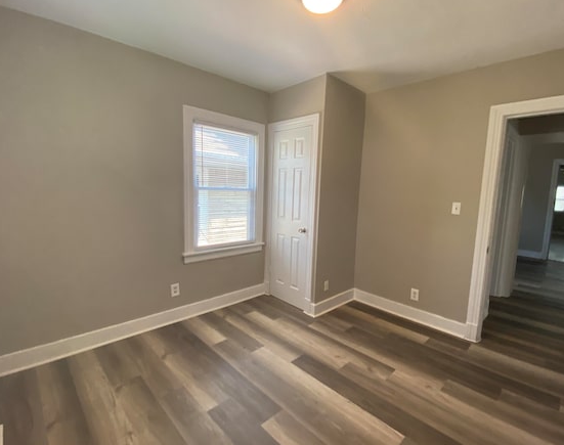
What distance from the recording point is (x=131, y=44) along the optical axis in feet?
7.39

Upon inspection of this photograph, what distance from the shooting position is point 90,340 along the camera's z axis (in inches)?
89.3

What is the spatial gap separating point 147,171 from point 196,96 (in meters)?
0.92

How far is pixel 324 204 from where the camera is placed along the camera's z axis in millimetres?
3005

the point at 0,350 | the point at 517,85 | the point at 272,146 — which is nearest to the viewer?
the point at 0,350

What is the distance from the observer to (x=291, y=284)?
10.8 feet

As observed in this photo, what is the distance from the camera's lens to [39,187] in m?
1.95

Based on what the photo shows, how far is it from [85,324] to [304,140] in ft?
8.99

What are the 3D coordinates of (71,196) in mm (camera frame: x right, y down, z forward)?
(-1689, -207, 2080)

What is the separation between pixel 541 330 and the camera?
2.96 metres

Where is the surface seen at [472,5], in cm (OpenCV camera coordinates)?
(117, -134, 169)

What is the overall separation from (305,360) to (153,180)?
2.12m

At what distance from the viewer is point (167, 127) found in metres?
2.54

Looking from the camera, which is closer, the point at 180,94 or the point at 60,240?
the point at 60,240

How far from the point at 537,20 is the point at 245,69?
88.5 inches

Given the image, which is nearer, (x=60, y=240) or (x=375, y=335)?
(x=60, y=240)

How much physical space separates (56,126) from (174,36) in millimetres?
1155

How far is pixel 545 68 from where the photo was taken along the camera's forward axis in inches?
88.1

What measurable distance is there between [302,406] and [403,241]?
82.3 inches

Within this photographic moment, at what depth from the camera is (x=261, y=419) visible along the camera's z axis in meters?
1.66

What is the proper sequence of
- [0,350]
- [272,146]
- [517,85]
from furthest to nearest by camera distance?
[272,146]
[517,85]
[0,350]

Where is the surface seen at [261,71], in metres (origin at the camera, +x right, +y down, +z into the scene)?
(-0.21, -1.55, 2.72)

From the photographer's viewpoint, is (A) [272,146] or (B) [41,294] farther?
(A) [272,146]
